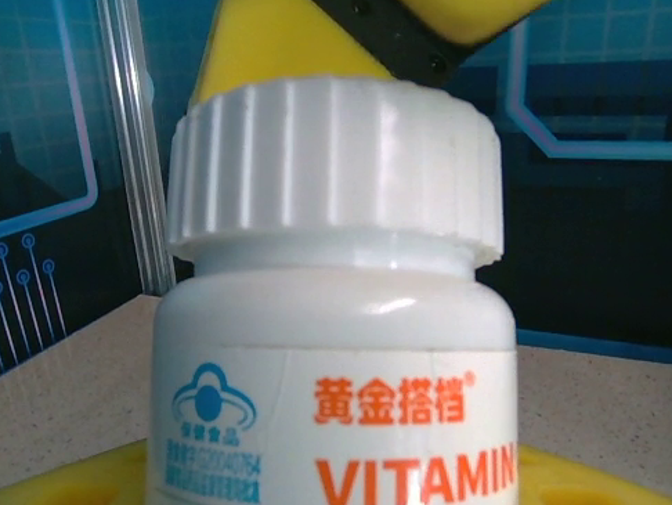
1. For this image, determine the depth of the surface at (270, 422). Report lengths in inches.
Around 1.8 inches
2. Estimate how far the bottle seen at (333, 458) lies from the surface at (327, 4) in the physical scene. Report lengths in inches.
Around 4.7 inches
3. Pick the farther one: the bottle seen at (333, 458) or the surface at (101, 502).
The surface at (101, 502)
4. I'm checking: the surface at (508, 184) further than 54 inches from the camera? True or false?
False
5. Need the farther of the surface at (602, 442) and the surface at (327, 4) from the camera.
The surface at (602, 442)
